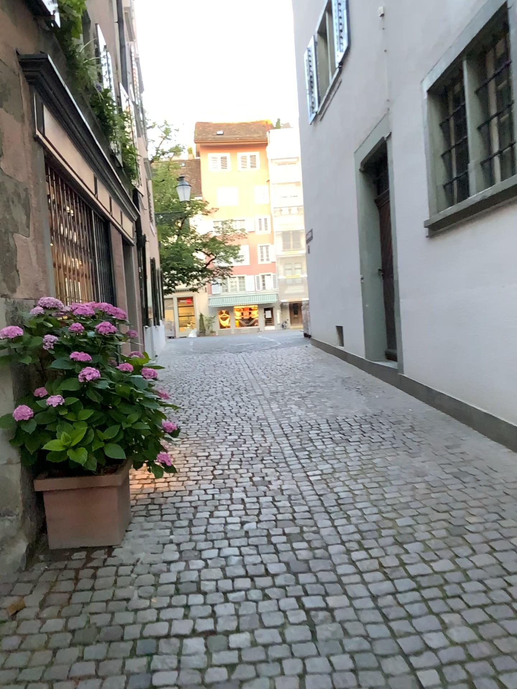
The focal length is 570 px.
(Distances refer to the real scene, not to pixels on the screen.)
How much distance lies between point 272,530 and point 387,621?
100 cm

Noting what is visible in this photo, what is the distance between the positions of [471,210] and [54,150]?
124 inches

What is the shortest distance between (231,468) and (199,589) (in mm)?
1709

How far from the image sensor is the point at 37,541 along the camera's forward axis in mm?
2955

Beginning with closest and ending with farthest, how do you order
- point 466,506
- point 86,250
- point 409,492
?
point 466,506 → point 409,492 → point 86,250

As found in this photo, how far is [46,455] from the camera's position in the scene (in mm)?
2998

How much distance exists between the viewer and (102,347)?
3.13 m

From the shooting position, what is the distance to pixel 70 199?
14.1ft

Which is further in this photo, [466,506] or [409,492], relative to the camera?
[409,492]

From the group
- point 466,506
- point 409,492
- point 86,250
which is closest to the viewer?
point 466,506

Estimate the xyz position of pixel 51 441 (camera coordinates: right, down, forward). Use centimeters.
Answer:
(-97, 49, 269)

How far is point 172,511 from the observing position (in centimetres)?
347

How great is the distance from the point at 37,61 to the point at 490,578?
3.59m

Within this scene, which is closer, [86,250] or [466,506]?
[466,506]

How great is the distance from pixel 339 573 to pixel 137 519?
1297 mm

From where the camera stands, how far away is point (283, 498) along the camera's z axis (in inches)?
143

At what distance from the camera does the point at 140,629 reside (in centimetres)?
228

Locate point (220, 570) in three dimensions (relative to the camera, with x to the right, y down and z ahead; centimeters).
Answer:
(-17, 111, 272)

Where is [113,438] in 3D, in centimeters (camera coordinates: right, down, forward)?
(-73, 52, 291)

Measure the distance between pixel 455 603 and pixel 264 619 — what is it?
783 millimetres

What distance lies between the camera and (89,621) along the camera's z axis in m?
2.34

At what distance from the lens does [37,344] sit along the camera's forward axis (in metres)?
2.75
